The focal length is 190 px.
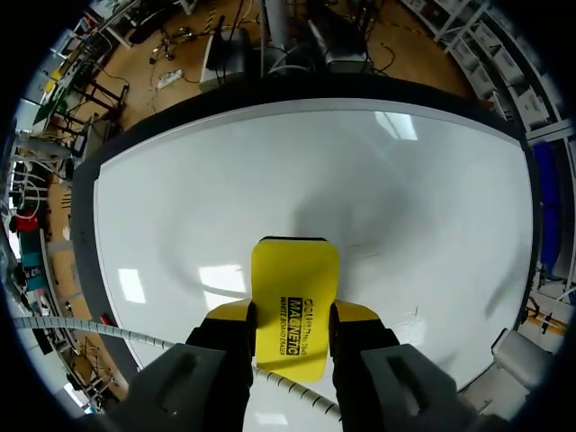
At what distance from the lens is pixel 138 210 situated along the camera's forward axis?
0.177m

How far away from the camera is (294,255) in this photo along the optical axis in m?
0.095

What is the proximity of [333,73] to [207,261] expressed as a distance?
255 mm

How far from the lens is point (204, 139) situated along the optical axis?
0.566 ft

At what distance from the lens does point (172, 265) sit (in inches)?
6.94

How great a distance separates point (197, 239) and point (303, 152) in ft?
0.443

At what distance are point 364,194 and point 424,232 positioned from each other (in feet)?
0.267

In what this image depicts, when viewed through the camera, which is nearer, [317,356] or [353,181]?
[317,356]

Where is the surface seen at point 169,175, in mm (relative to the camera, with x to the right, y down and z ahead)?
(-137, -50, 175)

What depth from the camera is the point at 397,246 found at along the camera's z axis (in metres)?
0.168

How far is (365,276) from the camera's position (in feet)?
0.558

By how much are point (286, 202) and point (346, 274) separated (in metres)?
0.088

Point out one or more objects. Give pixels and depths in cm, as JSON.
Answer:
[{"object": "yellow eraser", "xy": [295, 288], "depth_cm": 9.4}]

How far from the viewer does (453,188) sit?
165 millimetres

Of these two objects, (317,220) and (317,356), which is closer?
(317,356)

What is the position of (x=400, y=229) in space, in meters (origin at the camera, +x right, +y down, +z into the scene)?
(0.108, 0.009, 0.168)

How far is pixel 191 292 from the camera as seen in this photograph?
0.577 feet
